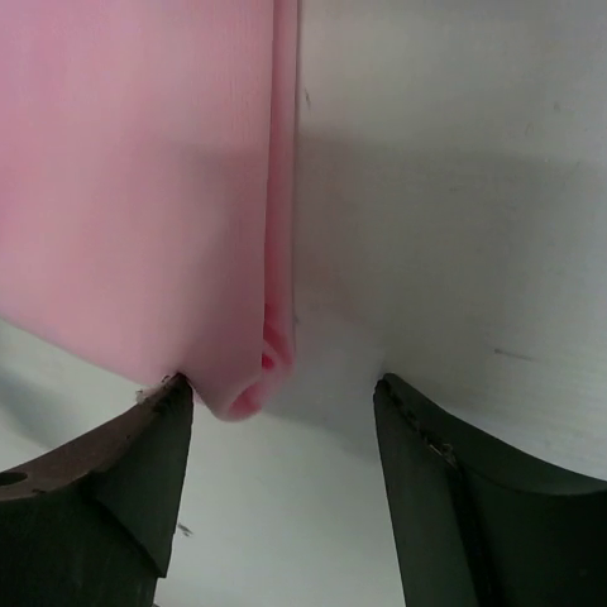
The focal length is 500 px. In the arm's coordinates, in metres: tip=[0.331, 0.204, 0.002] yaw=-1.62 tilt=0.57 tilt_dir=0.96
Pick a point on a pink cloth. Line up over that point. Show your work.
Pink cloth: at (86, 154)
Going straight down, the gripper lands at: (296, 364)
Gap right in the picture ≈ -0.067 m
Gap up in the picture ≈ 0.061 m
Picture right, in the arm's axes = (cos(yaw), sin(yaw)) = (cos(-1.62), sin(-1.62)) = (-0.049, -0.999)
Picture up, in the arm's axes = (-sin(yaw), cos(yaw)) = (0.999, -0.049)
Move = gap right · picture right + gap up · picture up = -0.067 · (-0.049, -0.999) + 0.061 · (0.999, -0.049) = (0.064, 0.064) m
New position = tip + move = (0.331, 0.204) + (0.064, 0.064) = (0.395, 0.268) m
Length of the move = √(0.064² + 0.064²) = 0.091 m
Lined up before the move (within 0.02 m)? 0.091 ≥ 0.02, so no
